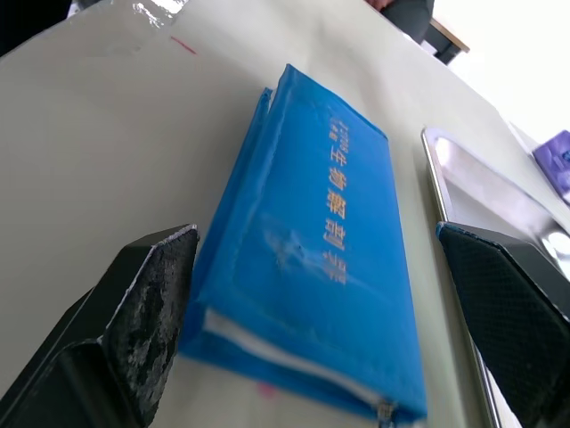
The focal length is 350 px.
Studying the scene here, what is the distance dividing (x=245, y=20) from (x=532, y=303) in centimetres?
27.5

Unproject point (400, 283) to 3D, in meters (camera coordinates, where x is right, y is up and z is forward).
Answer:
(0.046, -0.029, 0.139)

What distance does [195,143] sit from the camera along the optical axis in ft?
0.510

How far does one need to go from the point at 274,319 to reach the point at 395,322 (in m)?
0.052

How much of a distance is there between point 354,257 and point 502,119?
753 millimetres

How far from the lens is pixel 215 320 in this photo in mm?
85

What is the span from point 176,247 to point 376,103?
281mm

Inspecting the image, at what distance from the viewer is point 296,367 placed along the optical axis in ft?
0.323

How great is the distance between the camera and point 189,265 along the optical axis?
96 mm

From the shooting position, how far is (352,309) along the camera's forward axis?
0.114m

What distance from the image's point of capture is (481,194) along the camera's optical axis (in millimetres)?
312

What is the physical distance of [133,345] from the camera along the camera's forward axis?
0.062 metres

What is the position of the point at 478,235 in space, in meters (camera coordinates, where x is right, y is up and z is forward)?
(0.046, -0.006, 0.083)

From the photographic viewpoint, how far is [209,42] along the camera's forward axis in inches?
8.60

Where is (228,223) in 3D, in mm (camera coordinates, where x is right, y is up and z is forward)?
(-18, -4, 108)

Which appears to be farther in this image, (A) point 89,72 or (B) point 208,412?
(A) point 89,72

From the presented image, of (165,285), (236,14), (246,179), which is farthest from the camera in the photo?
(236,14)

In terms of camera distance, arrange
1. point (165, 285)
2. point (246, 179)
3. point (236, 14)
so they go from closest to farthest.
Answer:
point (165, 285) → point (246, 179) → point (236, 14)

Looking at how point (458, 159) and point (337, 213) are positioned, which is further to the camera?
point (458, 159)

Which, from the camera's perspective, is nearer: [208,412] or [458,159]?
[208,412]

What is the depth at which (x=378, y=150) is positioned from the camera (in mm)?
207

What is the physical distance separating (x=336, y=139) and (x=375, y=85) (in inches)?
8.12

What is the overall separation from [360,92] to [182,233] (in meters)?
0.269
